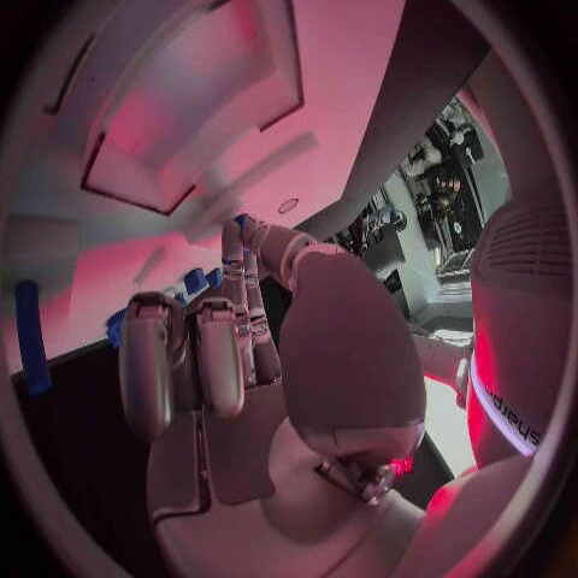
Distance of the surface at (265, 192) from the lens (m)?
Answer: 0.116 m
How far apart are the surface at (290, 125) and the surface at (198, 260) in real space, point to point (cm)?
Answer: 13.4 cm
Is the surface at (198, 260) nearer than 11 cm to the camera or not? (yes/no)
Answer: no
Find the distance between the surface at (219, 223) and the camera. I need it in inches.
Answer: 4.7 in
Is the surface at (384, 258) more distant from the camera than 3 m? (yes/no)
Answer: no
